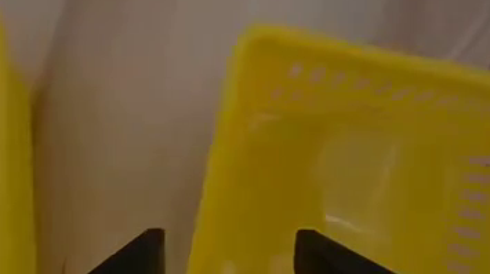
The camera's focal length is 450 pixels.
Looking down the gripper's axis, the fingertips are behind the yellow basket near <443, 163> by 6.9 cm.
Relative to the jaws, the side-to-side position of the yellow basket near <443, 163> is 8.6 cm to the right.
